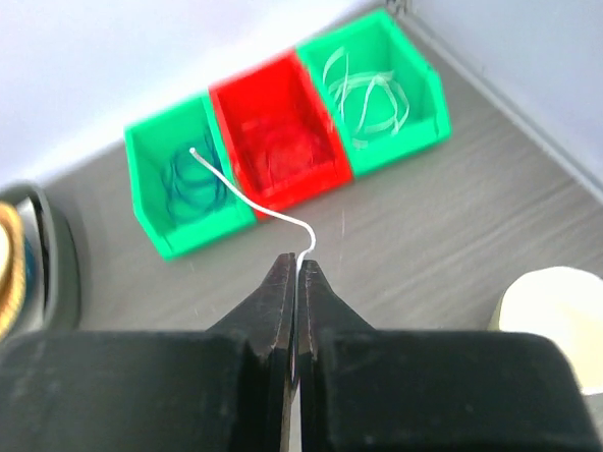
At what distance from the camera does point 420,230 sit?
1.417ft

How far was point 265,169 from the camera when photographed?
20.41 inches

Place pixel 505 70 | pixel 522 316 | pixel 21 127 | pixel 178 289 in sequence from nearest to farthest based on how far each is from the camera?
pixel 522 316 → pixel 178 289 → pixel 505 70 → pixel 21 127

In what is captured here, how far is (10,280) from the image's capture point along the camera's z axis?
0.443 m

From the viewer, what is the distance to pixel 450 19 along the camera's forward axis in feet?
1.861

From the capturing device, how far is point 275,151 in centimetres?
52.9

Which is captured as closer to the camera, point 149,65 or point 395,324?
point 395,324

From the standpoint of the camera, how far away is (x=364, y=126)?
50.8 centimetres

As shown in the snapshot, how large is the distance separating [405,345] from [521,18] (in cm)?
53.7

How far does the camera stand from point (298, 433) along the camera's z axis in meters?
0.373

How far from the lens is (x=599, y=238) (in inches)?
15.06

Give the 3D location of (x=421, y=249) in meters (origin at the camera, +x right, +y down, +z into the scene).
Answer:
(0.127, 0.025, 0.422)

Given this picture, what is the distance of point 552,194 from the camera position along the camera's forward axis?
1.357 ft

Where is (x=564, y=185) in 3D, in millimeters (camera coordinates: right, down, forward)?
(278, -43, 415)

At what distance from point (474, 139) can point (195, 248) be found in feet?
1.159

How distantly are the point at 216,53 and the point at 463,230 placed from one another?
0.452 meters

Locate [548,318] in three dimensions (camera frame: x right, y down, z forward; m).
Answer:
(0.184, 0.069, 0.294)

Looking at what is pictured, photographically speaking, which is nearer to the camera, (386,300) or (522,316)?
(522,316)

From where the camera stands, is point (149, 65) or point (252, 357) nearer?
point (252, 357)

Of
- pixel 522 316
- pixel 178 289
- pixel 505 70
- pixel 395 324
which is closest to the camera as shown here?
pixel 522 316

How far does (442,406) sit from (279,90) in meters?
0.530

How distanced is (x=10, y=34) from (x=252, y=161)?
0.328 meters

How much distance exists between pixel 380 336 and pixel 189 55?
25.46 inches
